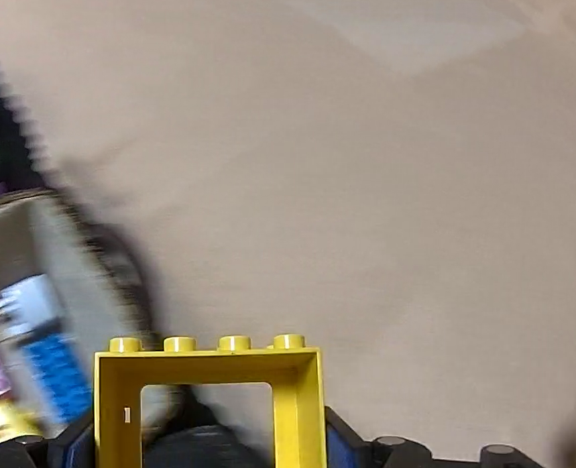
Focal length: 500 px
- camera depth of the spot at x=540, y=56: 45.8 cm.
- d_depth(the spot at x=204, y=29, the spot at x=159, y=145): 6.5 cm.
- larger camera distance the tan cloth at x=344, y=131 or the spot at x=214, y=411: The tan cloth at x=344, y=131.
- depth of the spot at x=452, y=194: 30.4 cm.
